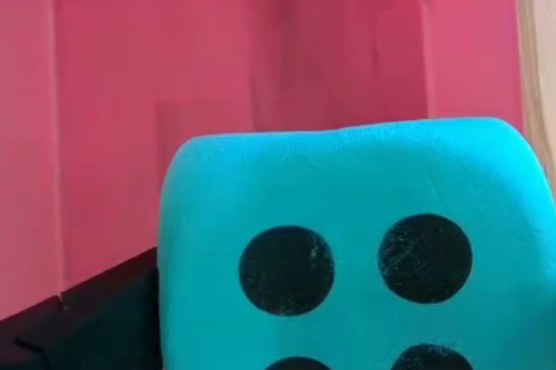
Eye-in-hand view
- What's the spacing between the jaw tips and the teal die seen at [363, 281] in centimetres? Reply in plain English.
- From the end effector fingertips to the teal die seen at [363, 281] it is 3.2 centimeters.
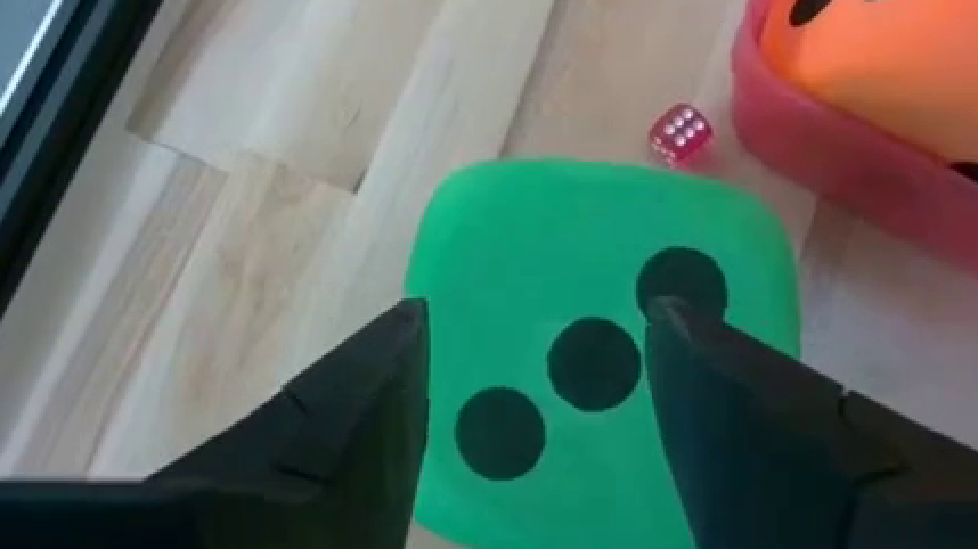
- What's the spacing between the jaw tips and the green die seen at [557, 238] in centimetres? Reply in plain English.
- From the end effector fingertips to the green die seen at [557, 238] it is 3.4 centimeters.
